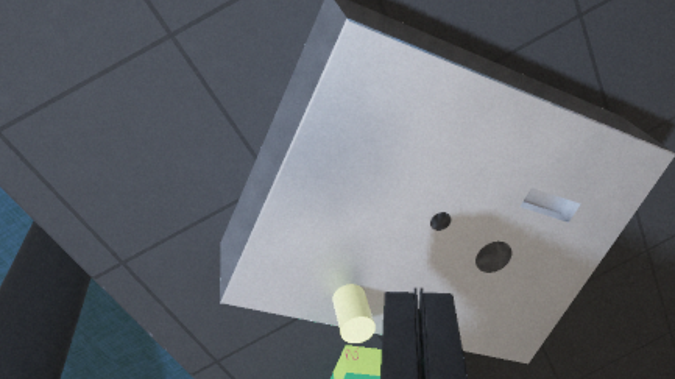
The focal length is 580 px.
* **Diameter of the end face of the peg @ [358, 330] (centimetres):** 1.0
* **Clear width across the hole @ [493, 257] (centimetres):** 1.3
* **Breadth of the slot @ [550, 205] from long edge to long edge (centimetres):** 0.7
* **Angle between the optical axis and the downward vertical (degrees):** 33
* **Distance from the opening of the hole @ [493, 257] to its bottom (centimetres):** 0.9
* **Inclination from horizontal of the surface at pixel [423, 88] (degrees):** 0
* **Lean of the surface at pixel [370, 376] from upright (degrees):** 25
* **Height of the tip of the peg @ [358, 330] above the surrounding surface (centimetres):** 1.4
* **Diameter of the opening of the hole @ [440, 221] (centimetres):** 0.7
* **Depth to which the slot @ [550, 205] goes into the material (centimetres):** 0.5
